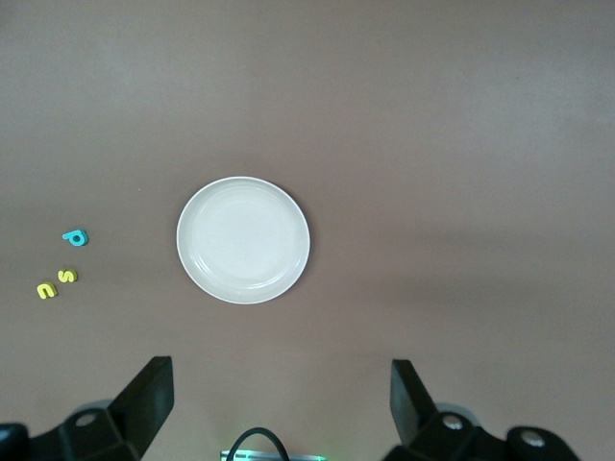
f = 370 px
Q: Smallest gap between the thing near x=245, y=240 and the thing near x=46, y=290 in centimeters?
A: approximately 22.2 centimetres
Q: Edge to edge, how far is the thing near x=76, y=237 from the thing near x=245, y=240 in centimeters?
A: approximately 14.9 centimetres
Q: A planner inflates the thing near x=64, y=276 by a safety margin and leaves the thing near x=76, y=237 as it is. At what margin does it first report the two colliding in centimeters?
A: approximately 4.2 centimetres
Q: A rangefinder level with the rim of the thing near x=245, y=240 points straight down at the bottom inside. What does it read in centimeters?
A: approximately 1.6 centimetres
